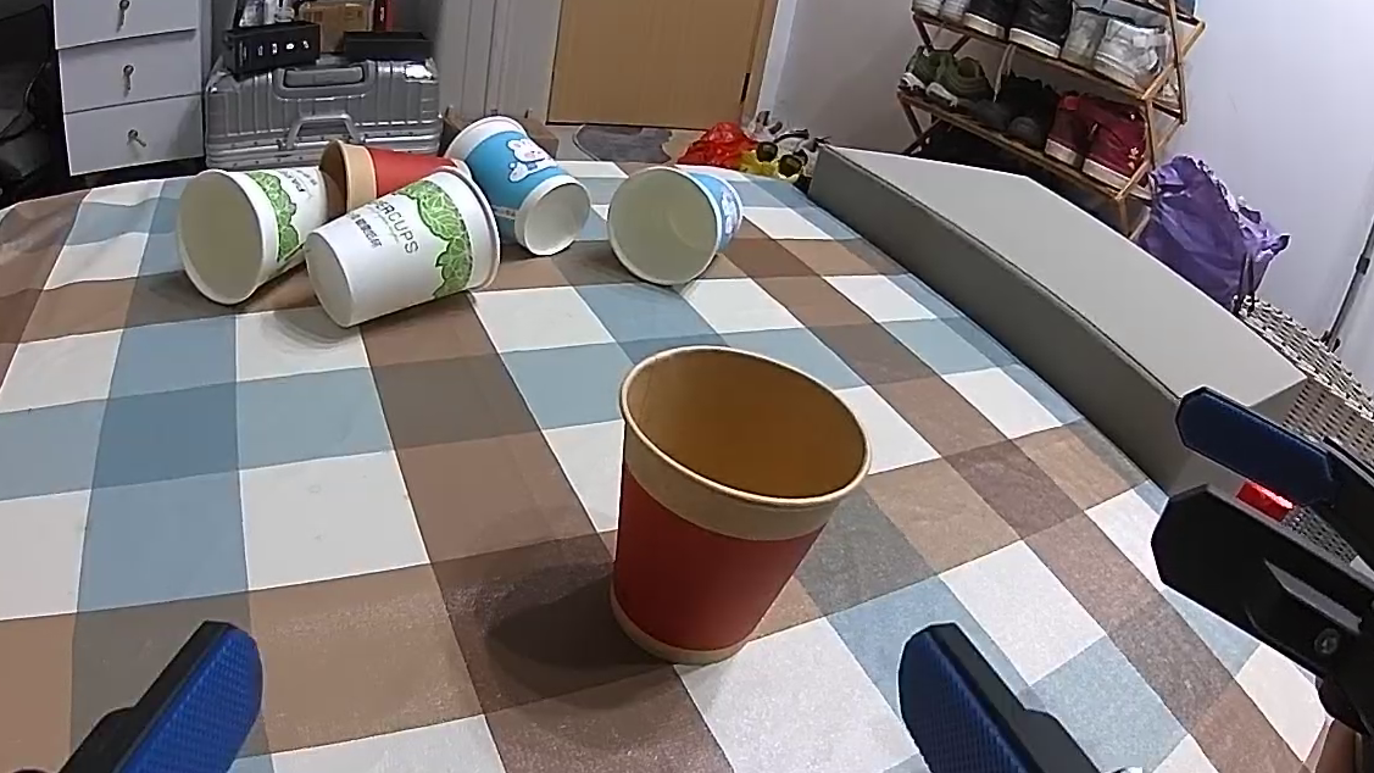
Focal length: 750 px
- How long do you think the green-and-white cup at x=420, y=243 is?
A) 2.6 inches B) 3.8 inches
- B)
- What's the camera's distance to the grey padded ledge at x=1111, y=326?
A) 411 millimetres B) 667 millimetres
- A)
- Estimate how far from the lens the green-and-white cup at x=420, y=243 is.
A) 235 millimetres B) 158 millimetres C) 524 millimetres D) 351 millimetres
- D)
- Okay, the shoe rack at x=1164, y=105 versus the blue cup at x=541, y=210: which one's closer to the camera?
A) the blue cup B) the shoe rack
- A)
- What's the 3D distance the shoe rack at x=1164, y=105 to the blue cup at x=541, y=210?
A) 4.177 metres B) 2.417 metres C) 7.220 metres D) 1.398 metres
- D)
